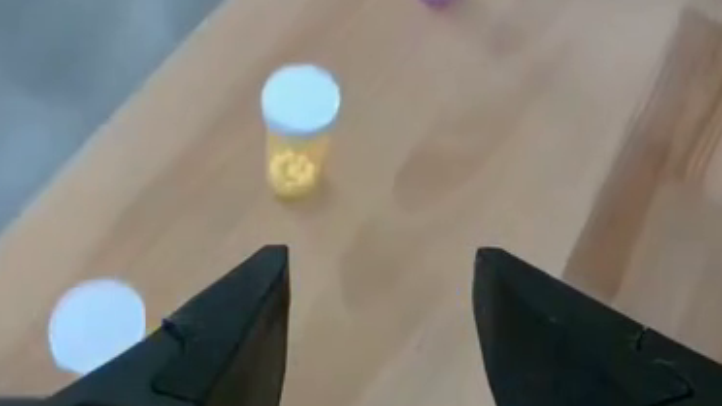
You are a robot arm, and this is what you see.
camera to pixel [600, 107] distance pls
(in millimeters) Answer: approximately 295 millimeters
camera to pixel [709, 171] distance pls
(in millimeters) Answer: approximately 473 millimeters
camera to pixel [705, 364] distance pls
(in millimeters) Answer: approximately 70 millimeters
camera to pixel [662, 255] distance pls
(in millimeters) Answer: approximately 440 millimeters
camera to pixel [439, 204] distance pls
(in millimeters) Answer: approximately 266 millimeters
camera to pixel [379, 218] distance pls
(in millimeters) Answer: approximately 261 millimeters
